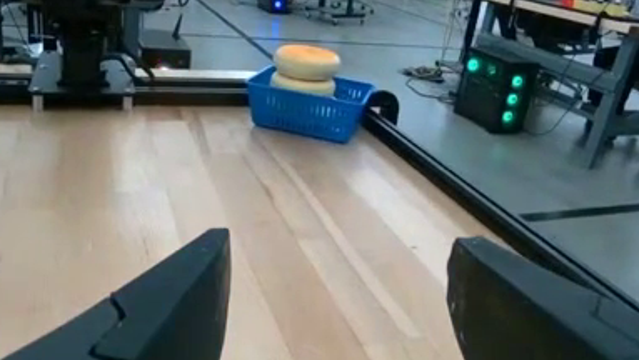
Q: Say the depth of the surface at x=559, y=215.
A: about 261.1cm
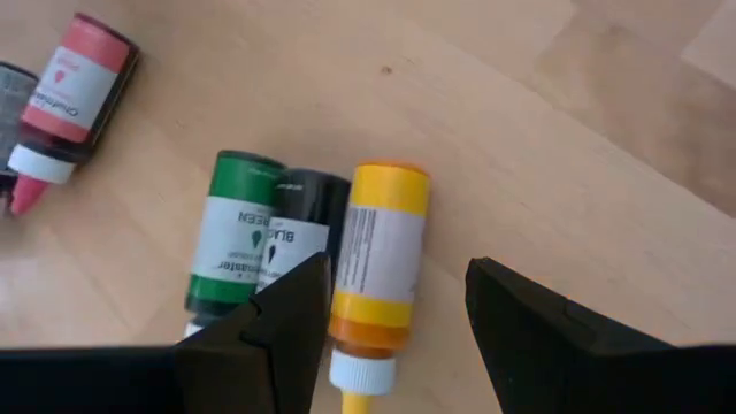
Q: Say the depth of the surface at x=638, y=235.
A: about 16.0cm
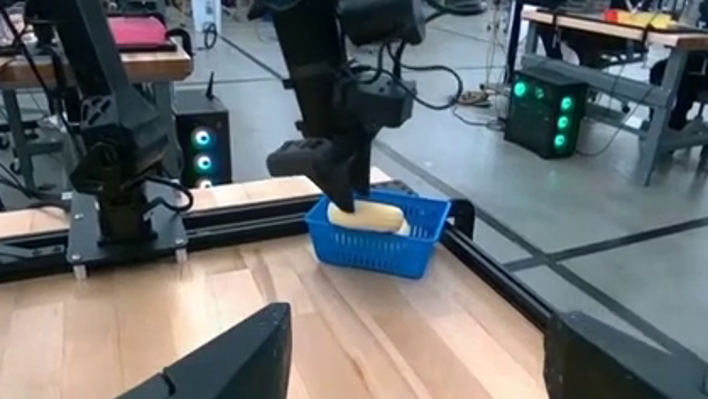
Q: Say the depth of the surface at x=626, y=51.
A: about 343.3cm
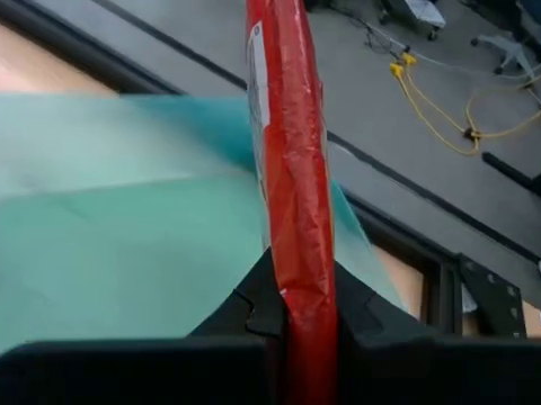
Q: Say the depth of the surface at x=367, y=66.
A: about 239.5cm
